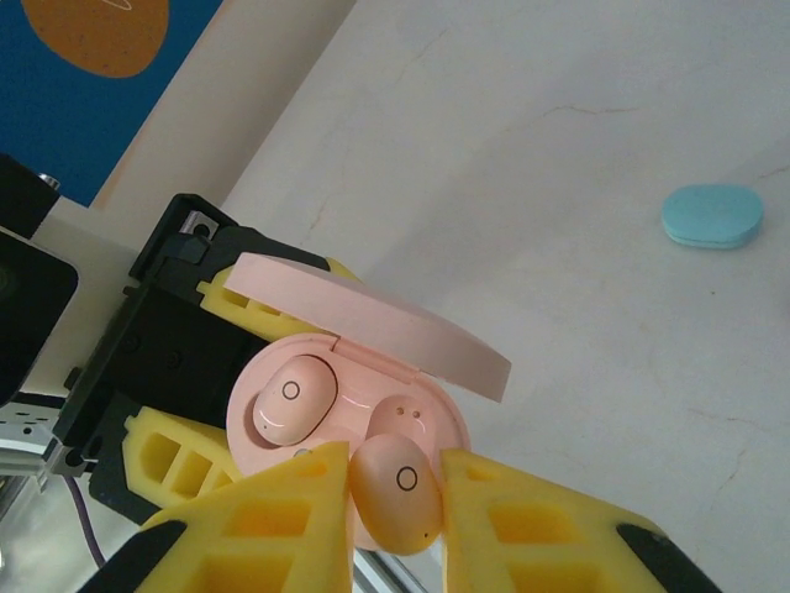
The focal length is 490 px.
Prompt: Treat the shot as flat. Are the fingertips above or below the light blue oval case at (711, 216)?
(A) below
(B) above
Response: A

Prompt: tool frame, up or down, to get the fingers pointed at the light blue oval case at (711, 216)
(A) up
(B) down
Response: B

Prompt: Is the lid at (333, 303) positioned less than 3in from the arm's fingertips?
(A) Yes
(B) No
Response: A

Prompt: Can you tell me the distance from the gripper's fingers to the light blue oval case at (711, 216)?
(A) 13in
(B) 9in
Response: A

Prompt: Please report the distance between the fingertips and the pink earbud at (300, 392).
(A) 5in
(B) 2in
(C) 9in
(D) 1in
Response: D

